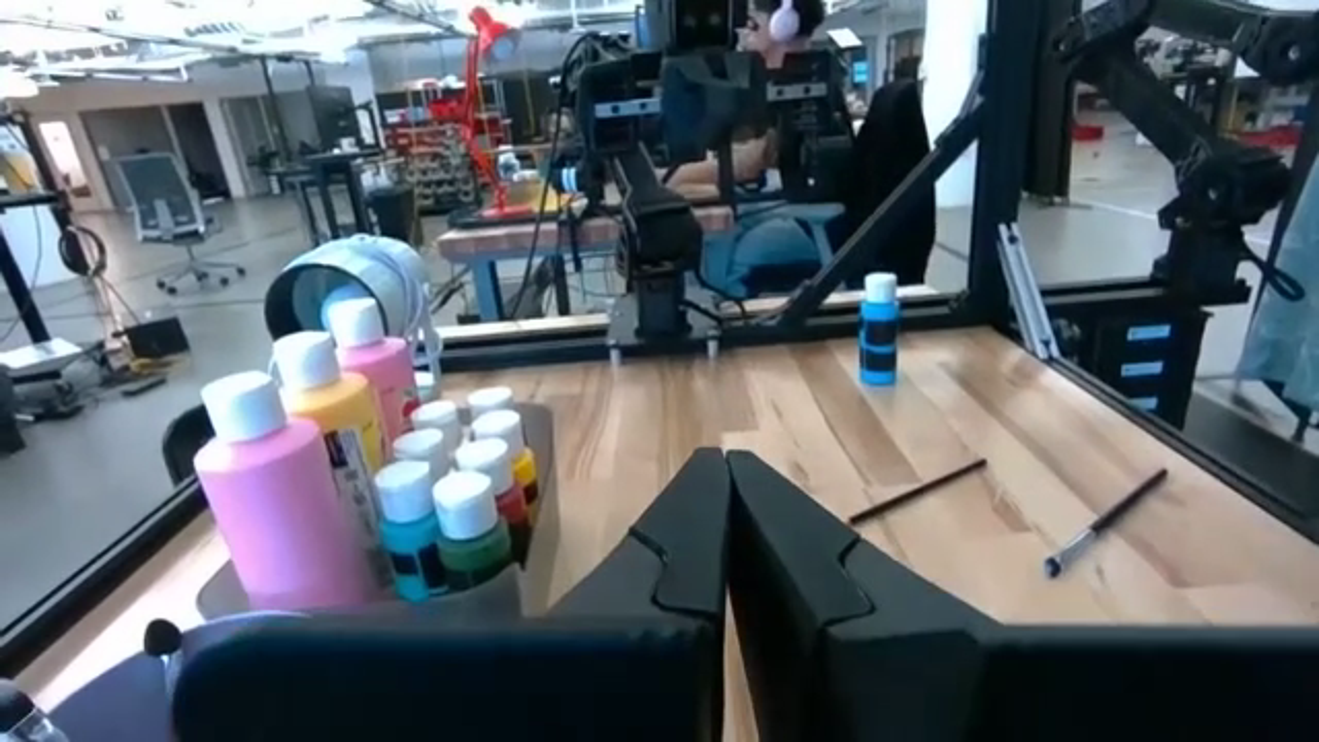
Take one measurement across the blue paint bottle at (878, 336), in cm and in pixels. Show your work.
True size ≈ 10.3 cm
Endpoints: (878, 273), (878, 384)
Size in the image = 384 - 273 = 111 px
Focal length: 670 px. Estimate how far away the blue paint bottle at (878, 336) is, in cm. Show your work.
Depth = focal length × true size / size in the image = 670 × 10.3 / 111 = 62.2 cm
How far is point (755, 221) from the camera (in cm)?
186.9
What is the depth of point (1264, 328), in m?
2.091
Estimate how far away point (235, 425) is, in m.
0.270
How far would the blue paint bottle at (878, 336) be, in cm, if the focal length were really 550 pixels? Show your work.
Depth = focal length × true size / size in the image = 550 × 10.3 / 111 = 51.0 cm
